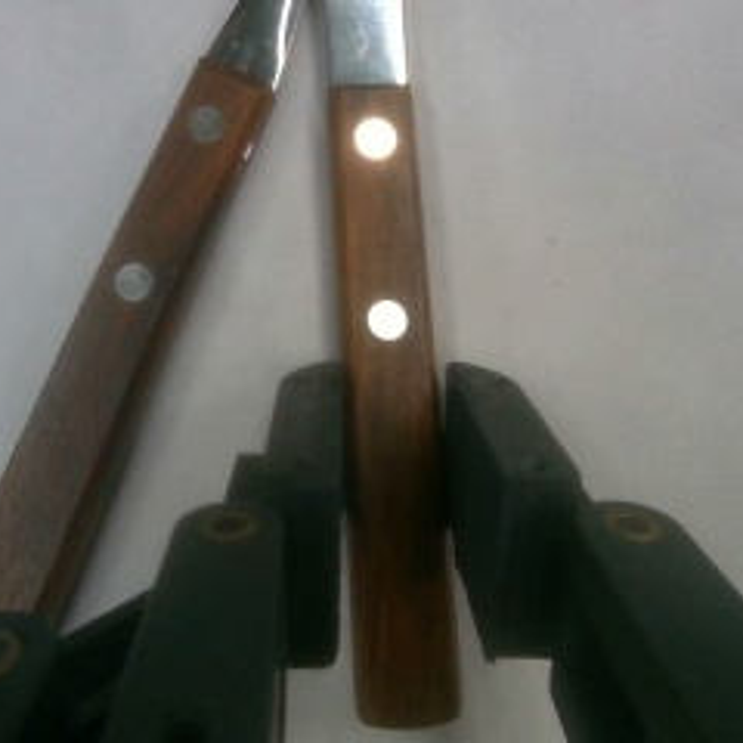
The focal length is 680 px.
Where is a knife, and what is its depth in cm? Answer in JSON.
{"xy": [17, 574], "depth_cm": 10.1}
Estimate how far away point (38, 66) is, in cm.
11.4
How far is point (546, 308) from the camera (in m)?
0.112
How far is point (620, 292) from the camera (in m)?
0.112
